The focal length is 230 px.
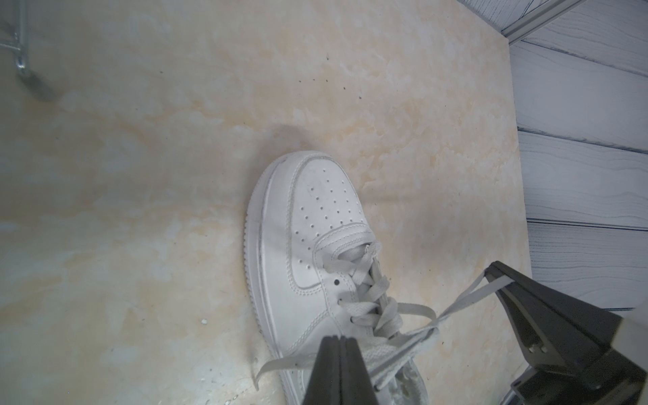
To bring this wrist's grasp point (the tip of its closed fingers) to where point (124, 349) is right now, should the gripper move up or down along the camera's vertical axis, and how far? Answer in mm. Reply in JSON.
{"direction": "down", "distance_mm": 30}

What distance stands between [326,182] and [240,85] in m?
0.11

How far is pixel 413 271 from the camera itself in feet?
0.99

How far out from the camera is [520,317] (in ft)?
0.58

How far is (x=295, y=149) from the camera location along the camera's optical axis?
21.6cm

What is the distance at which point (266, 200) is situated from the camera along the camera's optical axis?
154 mm

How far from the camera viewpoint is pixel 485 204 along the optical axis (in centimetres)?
42.2

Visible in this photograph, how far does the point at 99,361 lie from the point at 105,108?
0.487 ft

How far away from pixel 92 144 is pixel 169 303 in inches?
4.22

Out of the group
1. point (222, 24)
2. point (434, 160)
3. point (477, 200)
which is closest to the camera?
point (222, 24)

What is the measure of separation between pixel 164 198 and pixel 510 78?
705 millimetres

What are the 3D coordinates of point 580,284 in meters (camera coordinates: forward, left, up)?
(0.515, -0.568, -0.148)

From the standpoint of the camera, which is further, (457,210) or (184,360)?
(457,210)

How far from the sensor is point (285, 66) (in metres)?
0.21

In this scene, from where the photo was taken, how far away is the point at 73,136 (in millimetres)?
137

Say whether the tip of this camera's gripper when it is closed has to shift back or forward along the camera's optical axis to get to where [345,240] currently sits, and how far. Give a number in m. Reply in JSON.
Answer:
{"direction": "forward", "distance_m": 0.068}

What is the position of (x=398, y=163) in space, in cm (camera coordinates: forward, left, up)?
(29.5, -8.6, 6.2)

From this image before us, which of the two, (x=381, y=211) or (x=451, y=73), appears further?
(x=451, y=73)

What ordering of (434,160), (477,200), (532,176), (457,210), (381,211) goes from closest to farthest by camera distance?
(381,211) → (434,160) → (457,210) → (477,200) → (532,176)

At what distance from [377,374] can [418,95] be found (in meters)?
0.33

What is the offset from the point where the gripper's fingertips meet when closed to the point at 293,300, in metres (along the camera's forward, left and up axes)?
(0.054, 0.026, -0.002)

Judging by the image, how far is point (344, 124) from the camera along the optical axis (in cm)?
25.1

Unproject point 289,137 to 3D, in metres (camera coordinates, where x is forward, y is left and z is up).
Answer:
(0.213, 0.040, 0.068)

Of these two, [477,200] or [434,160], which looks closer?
[434,160]

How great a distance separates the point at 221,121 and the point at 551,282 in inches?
29.86

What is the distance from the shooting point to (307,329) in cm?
14.8

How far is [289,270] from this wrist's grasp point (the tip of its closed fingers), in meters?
0.06
